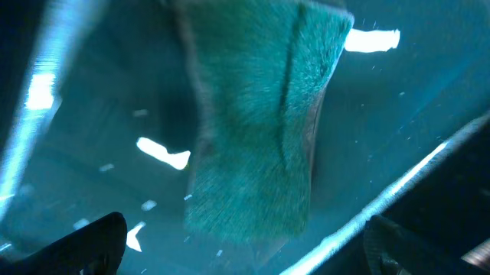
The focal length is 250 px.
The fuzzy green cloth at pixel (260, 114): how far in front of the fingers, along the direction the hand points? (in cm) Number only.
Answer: 2.9
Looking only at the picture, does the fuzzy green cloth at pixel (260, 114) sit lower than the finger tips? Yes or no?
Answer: no
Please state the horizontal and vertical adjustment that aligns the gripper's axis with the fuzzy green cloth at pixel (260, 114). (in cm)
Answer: right: 0.7, up: 3.4
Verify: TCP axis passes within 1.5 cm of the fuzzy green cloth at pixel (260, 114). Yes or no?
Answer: no
